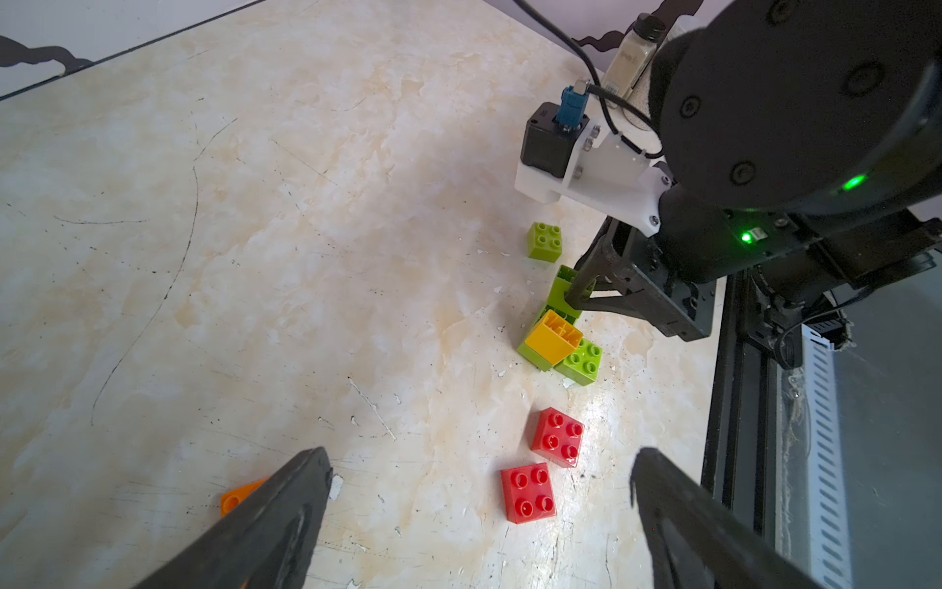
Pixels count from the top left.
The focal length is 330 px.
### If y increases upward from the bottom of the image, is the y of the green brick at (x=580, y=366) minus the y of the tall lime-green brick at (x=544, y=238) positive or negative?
negative

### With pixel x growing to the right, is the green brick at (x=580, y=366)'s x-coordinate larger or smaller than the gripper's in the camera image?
larger

